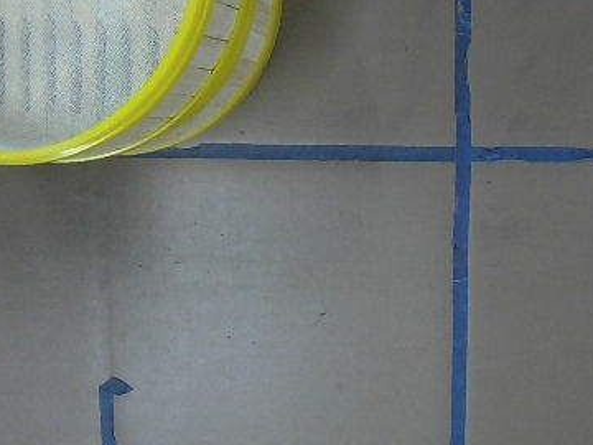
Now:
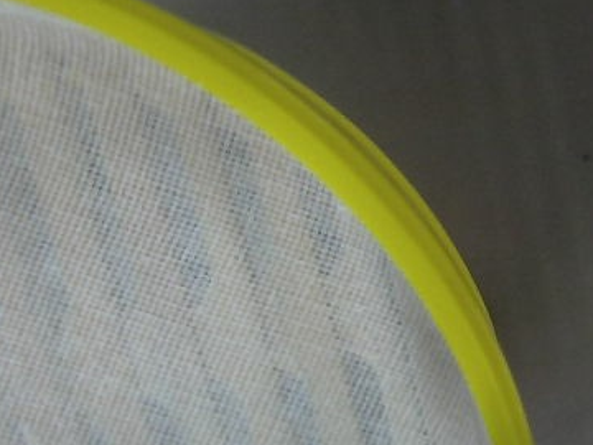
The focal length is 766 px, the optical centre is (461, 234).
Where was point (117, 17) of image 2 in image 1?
out of view
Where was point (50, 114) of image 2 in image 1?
out of view
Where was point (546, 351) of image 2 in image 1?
[345, 70]
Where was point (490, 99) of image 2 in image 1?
out of view
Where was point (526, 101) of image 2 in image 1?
out of view
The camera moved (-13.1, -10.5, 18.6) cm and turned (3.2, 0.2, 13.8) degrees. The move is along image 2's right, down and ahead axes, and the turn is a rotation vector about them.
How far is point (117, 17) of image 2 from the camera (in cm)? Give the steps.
In image 1: out of view, so can't triangulate
Estimated depth: about 11.7 cm
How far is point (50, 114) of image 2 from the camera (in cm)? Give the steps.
In image 1: out of view, so can't triangulate
Estimated depth: about 15.9 cm
